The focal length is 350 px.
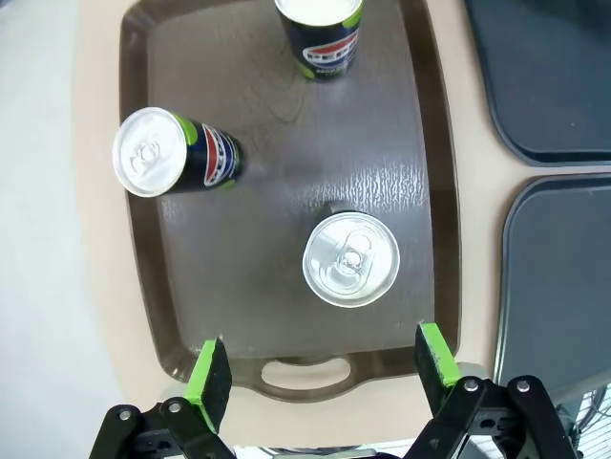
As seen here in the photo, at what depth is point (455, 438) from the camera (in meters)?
0.08

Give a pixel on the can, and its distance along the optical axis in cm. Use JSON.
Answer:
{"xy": [350, 259], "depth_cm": 17.8}

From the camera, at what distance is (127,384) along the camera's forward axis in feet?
1.15

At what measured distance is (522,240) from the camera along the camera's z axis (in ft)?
0.94

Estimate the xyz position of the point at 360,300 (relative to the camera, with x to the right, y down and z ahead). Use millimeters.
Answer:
(30, 36, 182)

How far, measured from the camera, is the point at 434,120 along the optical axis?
0.27 m

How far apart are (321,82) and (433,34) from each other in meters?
0.11

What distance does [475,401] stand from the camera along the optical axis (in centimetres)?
9.5

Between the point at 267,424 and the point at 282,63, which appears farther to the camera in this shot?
the point at 267,424

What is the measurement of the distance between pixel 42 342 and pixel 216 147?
0.40m

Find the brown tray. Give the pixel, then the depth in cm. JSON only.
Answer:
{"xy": [278, 172], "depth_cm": 29.6}

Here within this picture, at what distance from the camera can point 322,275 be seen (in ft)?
0.59

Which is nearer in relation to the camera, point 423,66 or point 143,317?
point 423,66

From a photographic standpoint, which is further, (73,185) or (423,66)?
(73,185)

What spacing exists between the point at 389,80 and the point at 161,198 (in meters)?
0.23

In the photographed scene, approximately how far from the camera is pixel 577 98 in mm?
258

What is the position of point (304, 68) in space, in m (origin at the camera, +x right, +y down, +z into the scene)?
(-0.001, -0.133, 0.256)

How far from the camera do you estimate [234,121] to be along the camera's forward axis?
29.2 cm

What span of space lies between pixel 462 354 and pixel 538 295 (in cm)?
10.0
